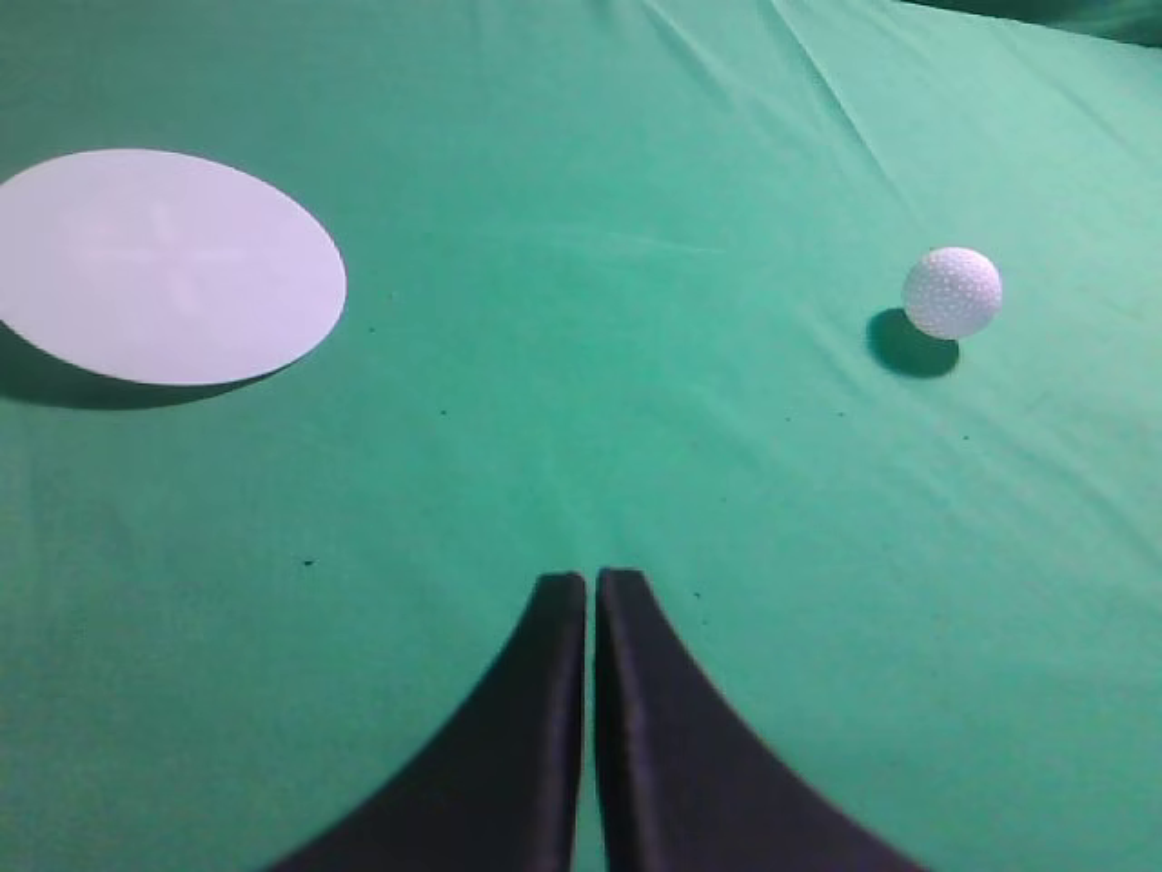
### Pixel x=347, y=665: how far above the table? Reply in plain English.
Relative to the table, the height of pixel x=347, y=665 is 0.000 m.

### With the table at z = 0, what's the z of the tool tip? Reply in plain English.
The fingertips are 0.119 m off the table.

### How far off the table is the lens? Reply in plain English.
The lens's height over the table is 0.225 m.

